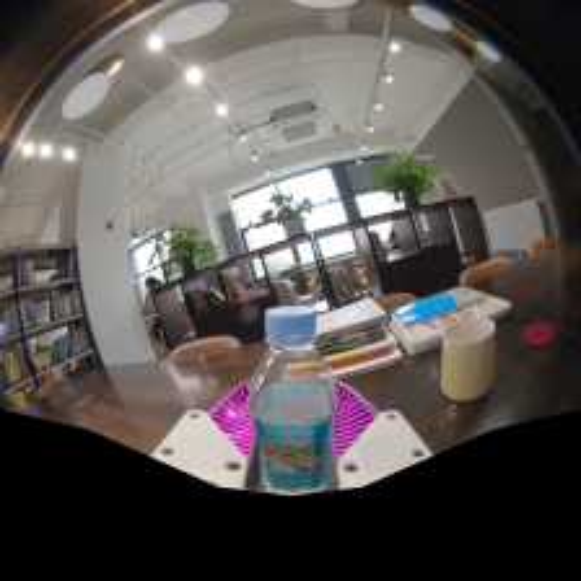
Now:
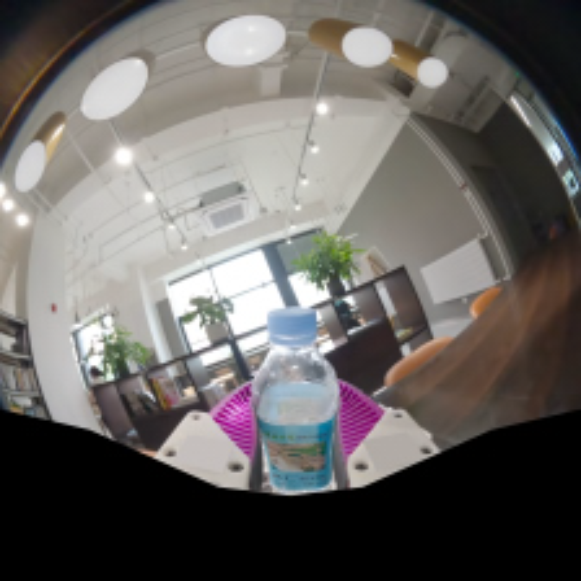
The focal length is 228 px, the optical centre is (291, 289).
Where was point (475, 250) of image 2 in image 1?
[533, 209]
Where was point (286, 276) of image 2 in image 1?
[353, 195]
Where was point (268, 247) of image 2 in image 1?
[337, 167]
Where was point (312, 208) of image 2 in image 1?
[383, 134]
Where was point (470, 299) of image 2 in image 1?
[524, 253]
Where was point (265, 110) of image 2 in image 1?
[335, 42]
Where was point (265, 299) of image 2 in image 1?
[330, 215]
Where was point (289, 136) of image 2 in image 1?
[359, 66]
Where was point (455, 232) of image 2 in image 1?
[516, 187]
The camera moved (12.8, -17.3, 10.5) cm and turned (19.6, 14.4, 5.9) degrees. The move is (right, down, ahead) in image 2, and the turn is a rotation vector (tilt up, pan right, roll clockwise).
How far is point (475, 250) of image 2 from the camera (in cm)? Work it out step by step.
Match in image 1: (533, 209)
Lens distortion: too large to triangulate
Estimated depth ≈ 226.5 cm
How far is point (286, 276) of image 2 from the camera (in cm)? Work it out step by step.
Match in image 1: (353, 195)
Lens distortion: too large to triangulate
Estimated depth ≈ 633.2 cm
